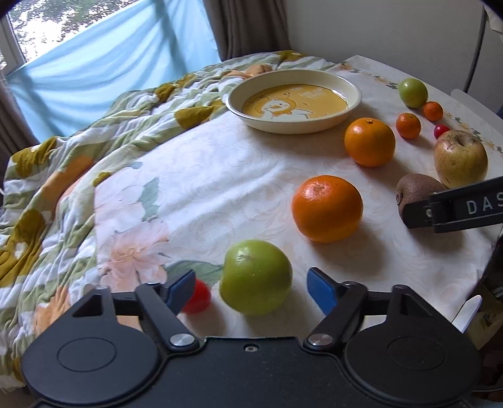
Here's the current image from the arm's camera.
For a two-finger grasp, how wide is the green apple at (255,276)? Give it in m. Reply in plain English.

Side to side, the width of the green apple at (255,276) is about 0.045 m.

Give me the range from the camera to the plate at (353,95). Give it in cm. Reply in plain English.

In this image, the depth of the plate at (353,95) is roughly 28.5 cm.

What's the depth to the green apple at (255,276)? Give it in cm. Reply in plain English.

Along the camera's viewing axis, the green apple at (255,276) is 13.6 cm out.

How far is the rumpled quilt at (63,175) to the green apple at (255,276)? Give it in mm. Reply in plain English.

The real-world distance between the rumpled quilt at (63,175) and the green apple at (255,276) is approximately 823 mm.

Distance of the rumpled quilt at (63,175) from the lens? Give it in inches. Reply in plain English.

Relative to the camera, the rumpled quilt at (63,175) sits at a depth of 23.9 in.

